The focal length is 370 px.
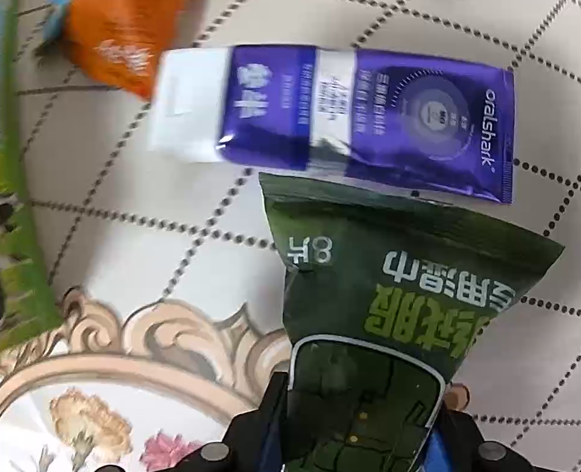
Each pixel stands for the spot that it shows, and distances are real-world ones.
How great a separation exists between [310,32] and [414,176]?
0.099m

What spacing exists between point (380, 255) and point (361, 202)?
0.043ft

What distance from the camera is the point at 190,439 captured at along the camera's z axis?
7.33 inches

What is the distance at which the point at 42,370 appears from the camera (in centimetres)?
19.3

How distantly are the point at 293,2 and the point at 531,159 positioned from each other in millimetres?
158

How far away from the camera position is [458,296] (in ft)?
0.259

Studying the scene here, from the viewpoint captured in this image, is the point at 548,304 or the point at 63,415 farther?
the point at 63,415

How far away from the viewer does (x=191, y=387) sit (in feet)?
0.610

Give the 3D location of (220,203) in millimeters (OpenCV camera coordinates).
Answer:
(-35, -17, 183)

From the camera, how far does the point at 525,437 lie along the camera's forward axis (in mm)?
166

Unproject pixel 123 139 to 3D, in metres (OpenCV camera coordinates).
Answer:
(-0.095, -0.056, 0.189)

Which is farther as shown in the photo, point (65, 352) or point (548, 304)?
point (65, 352)

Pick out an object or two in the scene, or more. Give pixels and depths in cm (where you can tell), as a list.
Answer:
- dark green wet-wipe pack [396,308]: 8.2 cm
- orange packet [129,0]
- patterned tablecloth [557,356]: 16.5 cm

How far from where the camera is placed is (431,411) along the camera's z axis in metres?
0.082

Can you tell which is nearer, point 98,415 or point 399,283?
point 399,283

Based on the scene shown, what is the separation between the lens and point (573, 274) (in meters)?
0.164

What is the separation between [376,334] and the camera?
3.27 inches

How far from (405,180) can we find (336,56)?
0.210 ft
